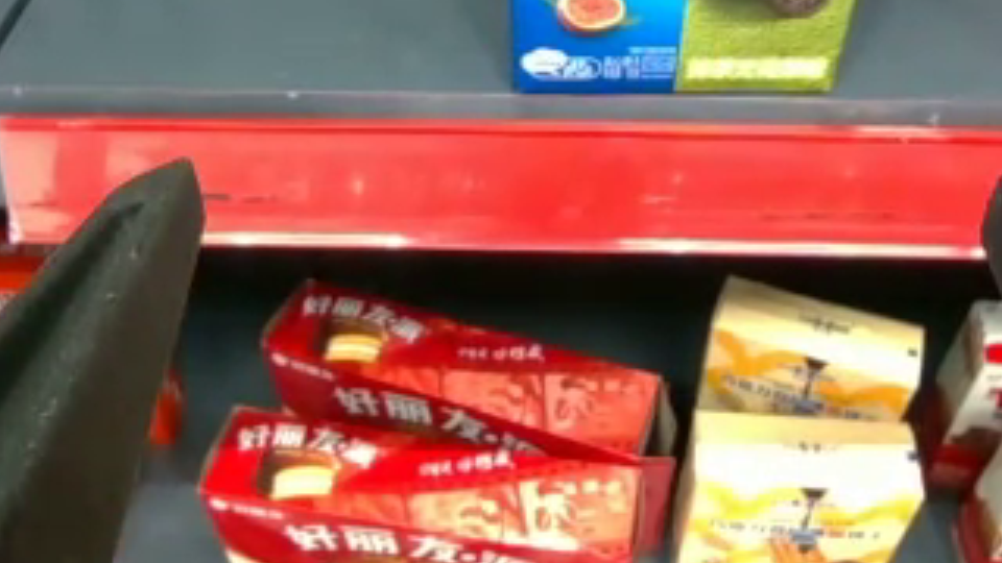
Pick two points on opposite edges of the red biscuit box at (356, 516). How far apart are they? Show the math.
True size ≈ 22.9 cm
Endpoints: (202, 492), (629, 559)
Size in the image = √((629 - 202)² + (559 - 492)²) = 432 px
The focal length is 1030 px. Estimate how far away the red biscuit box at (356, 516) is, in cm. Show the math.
Depth = focal length · true size / size in the image = 1030 · 22.9 / 432 = 54.6 cm
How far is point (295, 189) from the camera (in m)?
0.307
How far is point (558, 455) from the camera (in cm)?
57.0
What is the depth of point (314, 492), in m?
0.545
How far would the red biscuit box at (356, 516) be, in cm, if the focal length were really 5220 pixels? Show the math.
Depth = focal length · true size / size in the image = 5220 · 22.9 / 432 = 276.7 cm
